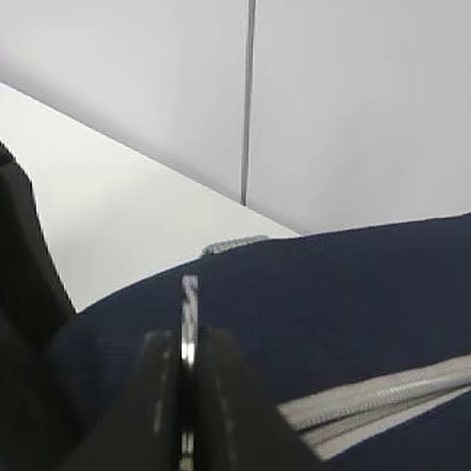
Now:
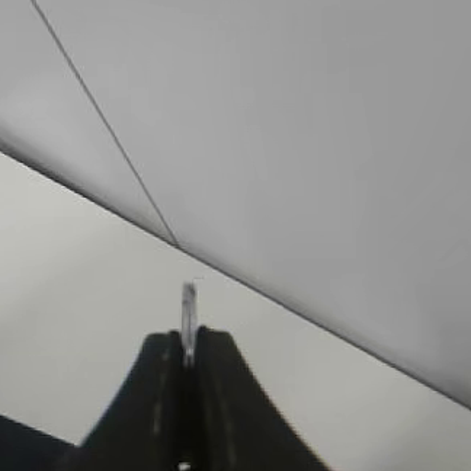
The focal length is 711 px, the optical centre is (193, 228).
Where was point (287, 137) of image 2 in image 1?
out of view
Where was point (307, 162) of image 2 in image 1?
out of view
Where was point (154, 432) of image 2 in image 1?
on the gripper
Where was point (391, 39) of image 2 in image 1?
out of view
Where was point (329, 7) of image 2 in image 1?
out of view
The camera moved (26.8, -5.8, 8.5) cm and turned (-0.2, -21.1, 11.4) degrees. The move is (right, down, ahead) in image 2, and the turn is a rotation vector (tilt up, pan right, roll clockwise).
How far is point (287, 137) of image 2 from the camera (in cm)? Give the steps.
Match in image 1: out of view, so can't triangulate
Depth by eye ~ 25.7 cm
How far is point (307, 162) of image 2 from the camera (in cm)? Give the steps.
Match in image 1: out of view, so can't triangulate
Depth by eye ~ 25.9 cm
